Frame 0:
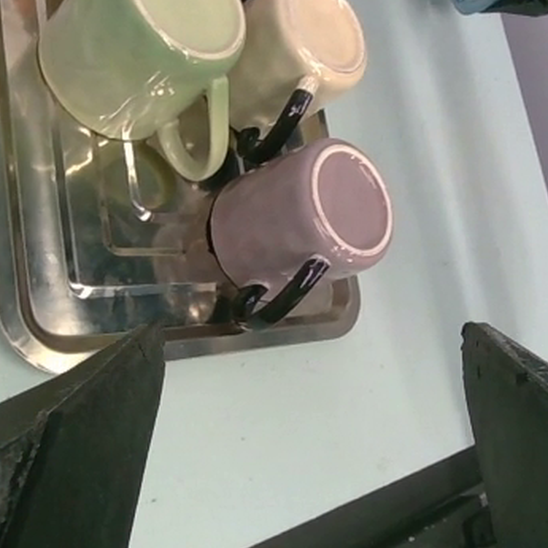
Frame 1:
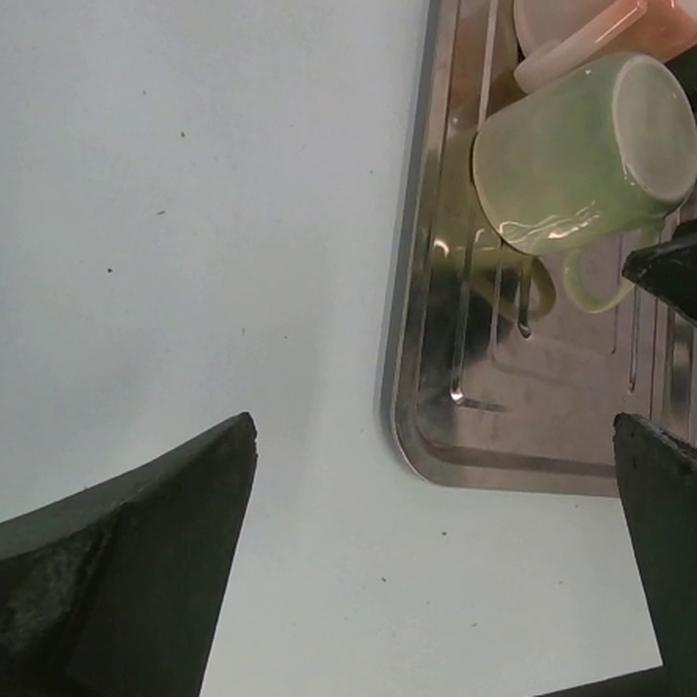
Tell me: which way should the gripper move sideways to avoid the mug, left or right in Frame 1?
Left.
